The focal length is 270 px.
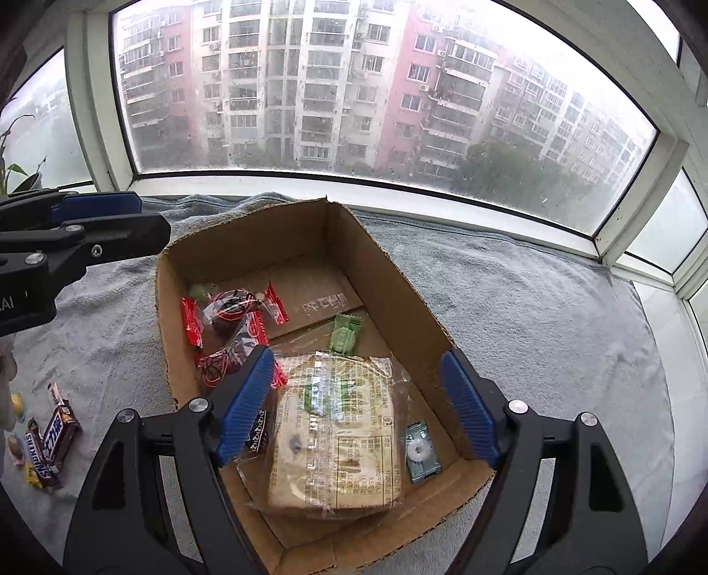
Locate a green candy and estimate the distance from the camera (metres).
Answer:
[345, 334], 0.220 metres

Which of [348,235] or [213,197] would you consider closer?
[348,235]

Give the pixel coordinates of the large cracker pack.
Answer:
[336,438]

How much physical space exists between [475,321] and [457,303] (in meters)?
0.026

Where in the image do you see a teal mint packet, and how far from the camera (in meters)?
(421, 451), 0.166 meters

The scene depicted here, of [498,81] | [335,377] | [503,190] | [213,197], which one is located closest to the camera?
[335,377]

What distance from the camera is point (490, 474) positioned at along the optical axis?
0.115m

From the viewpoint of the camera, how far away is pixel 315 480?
0.119 meters

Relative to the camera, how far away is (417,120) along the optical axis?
0.273 metres

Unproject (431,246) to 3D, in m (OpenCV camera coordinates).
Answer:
(0.090, -0.039, 0.313)

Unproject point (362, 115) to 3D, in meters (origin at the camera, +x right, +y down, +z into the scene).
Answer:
(0.008, -0.187, 0.271)

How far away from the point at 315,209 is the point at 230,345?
0.142m

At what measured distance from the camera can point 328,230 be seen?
261mm

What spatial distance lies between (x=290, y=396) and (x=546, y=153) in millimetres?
413

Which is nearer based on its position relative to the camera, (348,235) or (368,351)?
(368,351)

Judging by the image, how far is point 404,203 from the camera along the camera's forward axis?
33.5 centimetres

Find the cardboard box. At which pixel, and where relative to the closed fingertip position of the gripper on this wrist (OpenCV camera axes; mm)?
(398, 283), offset (31, -33, 71)

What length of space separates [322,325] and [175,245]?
0.466 feet

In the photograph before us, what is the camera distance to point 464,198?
0.352 meters

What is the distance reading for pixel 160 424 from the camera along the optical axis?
0.060 metres

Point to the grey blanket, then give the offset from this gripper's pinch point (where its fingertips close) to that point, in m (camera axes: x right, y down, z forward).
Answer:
[531, 310], offset (0.209, 0.000, 0.146)

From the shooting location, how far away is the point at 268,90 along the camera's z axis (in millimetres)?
242
